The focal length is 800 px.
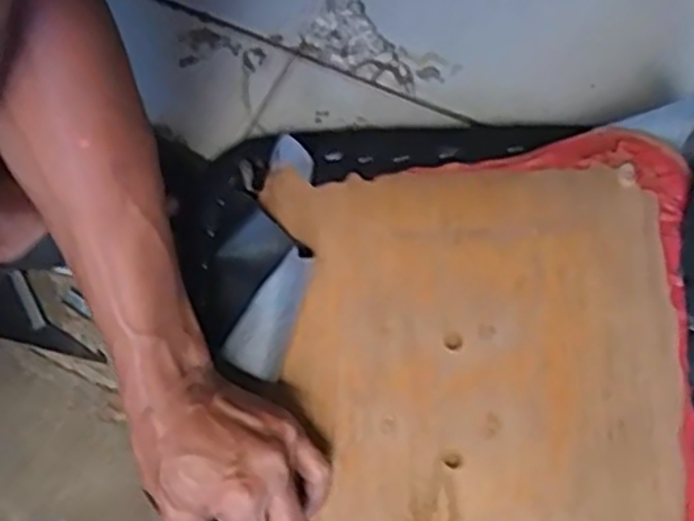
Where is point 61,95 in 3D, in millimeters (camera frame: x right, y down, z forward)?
(-131, -75, 373)

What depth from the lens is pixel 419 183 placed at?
0.563 metres

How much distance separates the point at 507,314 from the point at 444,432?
3.49 inches

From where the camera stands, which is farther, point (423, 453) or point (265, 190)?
point (265, 190)

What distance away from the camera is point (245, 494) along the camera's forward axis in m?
0.425

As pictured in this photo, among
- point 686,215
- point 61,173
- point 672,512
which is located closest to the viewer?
point 61,173

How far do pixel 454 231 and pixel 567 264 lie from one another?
0.254 feet

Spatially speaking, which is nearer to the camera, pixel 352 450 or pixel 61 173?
pixel 61 173

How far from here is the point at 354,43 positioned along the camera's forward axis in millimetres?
652

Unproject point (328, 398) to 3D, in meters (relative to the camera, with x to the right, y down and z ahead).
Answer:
(-0.012, 0.090, 0.517)

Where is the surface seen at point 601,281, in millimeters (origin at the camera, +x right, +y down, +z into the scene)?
(167, 14, 532)

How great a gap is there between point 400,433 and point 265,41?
332 millimetres

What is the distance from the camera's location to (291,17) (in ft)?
2.170

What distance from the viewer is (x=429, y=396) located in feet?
1.674

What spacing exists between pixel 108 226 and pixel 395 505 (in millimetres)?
245

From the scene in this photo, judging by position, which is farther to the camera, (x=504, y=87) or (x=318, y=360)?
(x=504, y=87)

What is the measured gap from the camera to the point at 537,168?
0.560m

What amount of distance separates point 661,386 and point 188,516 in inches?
11.99

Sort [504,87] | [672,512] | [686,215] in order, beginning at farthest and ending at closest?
[504,87], [686,215], [672,512]

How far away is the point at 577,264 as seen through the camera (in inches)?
21.12

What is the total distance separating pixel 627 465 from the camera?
0.493m

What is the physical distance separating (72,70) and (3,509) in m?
0.314

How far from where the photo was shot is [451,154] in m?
0.572
